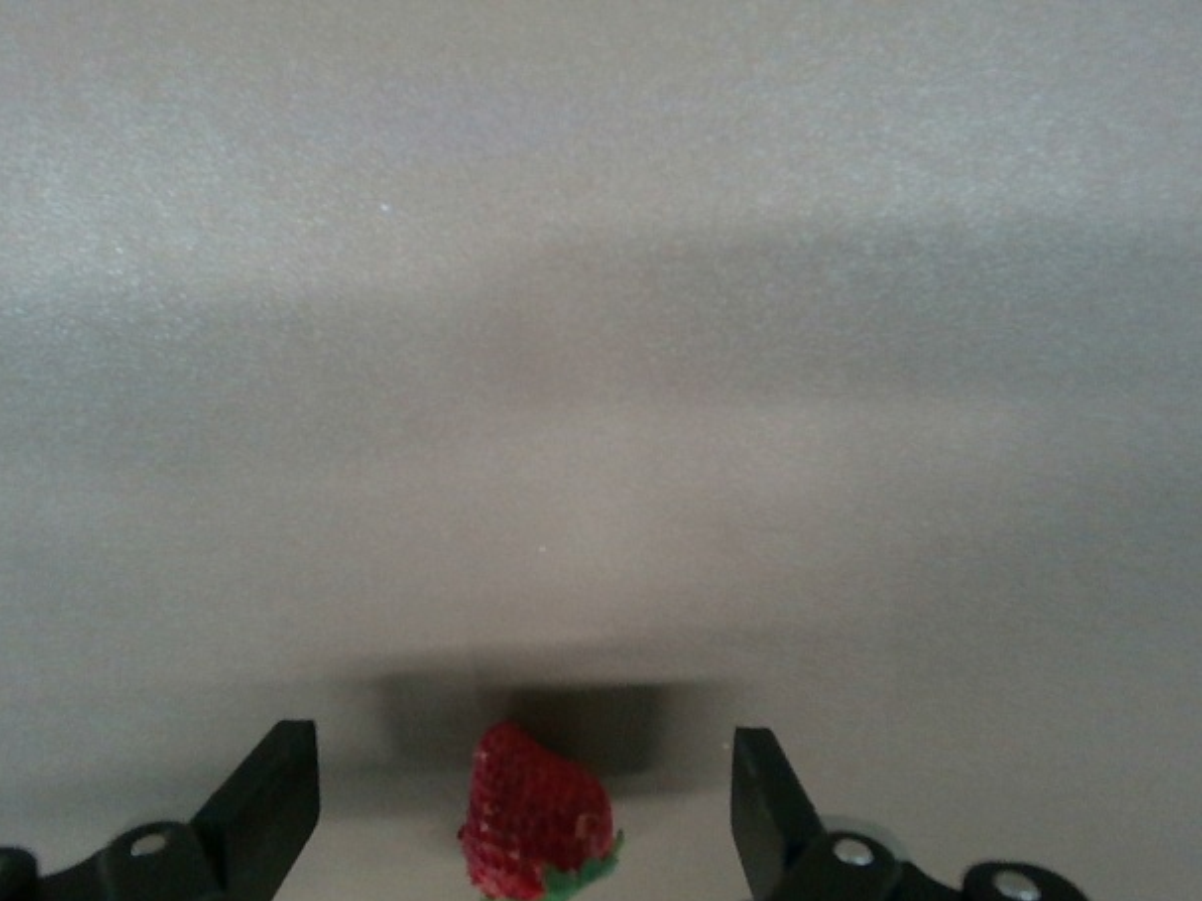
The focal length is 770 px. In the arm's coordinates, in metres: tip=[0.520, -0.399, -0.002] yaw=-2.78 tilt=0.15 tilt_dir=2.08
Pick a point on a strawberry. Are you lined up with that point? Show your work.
Strawberry: at (538, 842)
Spot straight below the gripper: (525, 775)
Gap right in the image ≈ 0.003 m
Gap up in the image ≈ 0.000 m
Image right, in the arm's axes = (cos(yaw), sin(yaw)) = (cos(-2.78), sin(-2.78)) = (-0.935, -0.354)
Image up, in the arm's axes = (-sin(yaw), cos(yaw)) = (0.354, -0.935)
Move = gap right × image right + gap up × image up = 0.003 × (-0.935, -0.354) + 0.000 × (0.354, -0.935) = (-0.003, -0.001) m
Goal = tip + move = (0.520, -0.399) + (-0.003, -0.001) = (0.517, -0.400) m
Distance to move = √((-0.003)² + (-0.001)²) = 0.003 m
Lined up (within 0.02 m)? 0.003 < 0.02, so yes
